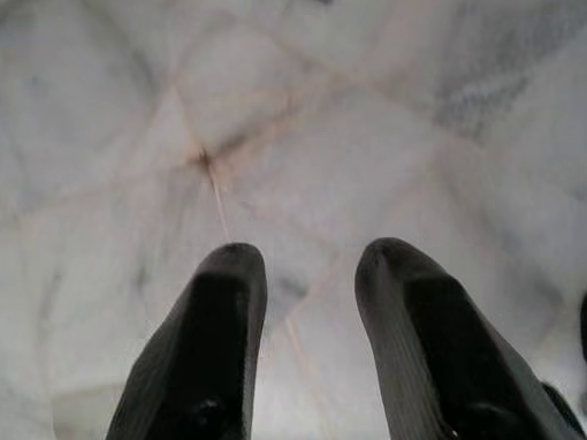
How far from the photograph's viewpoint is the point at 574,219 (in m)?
0.637

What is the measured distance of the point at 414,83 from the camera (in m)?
0.703

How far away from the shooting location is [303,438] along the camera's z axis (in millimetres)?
677

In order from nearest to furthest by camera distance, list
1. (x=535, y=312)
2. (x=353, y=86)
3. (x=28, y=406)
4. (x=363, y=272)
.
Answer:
(x=363, y=272)
(x=535, y=312)
(x=353, y=86)
(x=28, y=406)

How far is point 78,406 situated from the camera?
787mm

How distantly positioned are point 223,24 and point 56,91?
0.332m

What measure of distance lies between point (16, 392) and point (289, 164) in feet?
2.081

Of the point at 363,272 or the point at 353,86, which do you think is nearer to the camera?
the point at 363,272

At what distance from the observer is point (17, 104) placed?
33.69 inches

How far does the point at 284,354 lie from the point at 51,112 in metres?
0.603

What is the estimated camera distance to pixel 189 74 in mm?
801

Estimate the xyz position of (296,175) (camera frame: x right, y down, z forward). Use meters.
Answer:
(0.004, -0.067, 0.726)

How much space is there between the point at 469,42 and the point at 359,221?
30.7 centimetres

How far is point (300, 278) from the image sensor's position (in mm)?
707

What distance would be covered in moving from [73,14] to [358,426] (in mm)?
857

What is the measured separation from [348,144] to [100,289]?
481 millimetres

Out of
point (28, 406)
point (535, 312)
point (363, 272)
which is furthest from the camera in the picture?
point (28, 406)

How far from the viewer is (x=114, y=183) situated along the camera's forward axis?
807mm

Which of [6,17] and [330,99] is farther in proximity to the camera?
[6,17]

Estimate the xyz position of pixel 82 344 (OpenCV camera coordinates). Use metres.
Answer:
(-0.365, 0.216, 0.793)

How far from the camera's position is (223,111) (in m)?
0.772

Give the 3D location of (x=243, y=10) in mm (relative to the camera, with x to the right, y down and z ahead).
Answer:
(-85, -352, 794)

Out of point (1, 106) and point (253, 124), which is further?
point (1, 106)
